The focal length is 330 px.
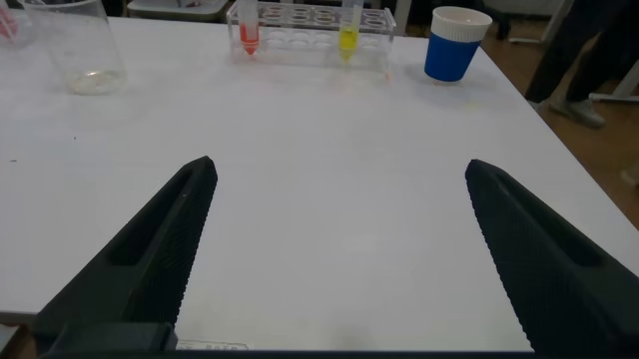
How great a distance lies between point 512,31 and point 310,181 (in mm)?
3433

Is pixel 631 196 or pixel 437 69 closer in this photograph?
pixel 437 69

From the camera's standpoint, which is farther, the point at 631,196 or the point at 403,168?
the point at 631,196

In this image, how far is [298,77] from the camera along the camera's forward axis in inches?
18.98

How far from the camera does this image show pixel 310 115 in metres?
0.410

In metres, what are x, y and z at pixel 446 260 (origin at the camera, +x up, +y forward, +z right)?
(-0.064, 0.267, 0.107)

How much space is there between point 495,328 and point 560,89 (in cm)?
241.5

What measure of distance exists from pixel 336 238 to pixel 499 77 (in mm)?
426

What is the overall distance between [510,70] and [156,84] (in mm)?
2531

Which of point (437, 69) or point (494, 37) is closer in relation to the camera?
point (437, 69)

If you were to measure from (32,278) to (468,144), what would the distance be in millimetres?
433

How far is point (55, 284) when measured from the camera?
0.233m

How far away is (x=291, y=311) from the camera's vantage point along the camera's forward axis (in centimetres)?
23.0

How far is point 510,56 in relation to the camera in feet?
8.110

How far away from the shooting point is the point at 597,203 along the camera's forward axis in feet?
1.061

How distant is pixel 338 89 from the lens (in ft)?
1.520

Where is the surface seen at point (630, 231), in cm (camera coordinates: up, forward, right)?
(-4.6, 30.0, 29.3)

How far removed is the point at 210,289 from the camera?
0.781ft

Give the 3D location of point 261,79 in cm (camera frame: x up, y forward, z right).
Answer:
(15.1, 47.1, -8.1)

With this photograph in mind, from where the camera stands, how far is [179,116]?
1.290 ft

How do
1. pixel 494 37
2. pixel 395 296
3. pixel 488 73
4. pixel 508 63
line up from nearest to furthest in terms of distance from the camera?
pixel 395 296 → pixel 488 73 → pixel 508 63 → pixel 494 37

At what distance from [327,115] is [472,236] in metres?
0.222

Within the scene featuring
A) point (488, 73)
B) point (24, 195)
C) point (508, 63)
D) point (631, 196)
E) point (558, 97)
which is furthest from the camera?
point (508, 63)
